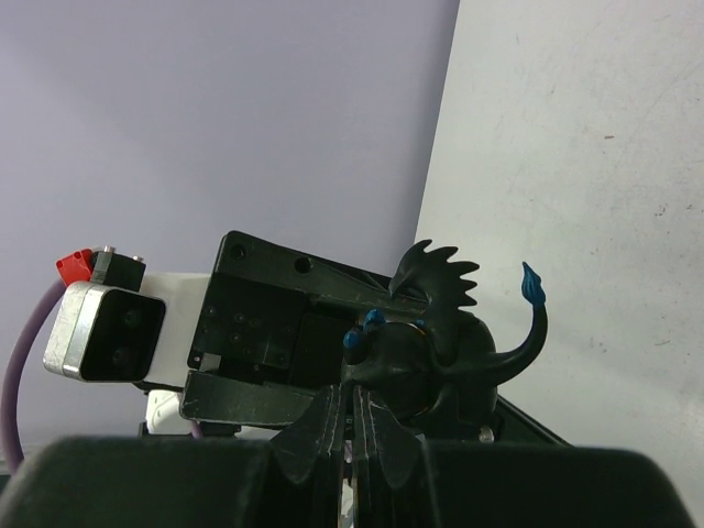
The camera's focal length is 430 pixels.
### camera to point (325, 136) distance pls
0.706m.

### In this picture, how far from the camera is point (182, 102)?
0.637m.

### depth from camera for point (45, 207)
0.622m.

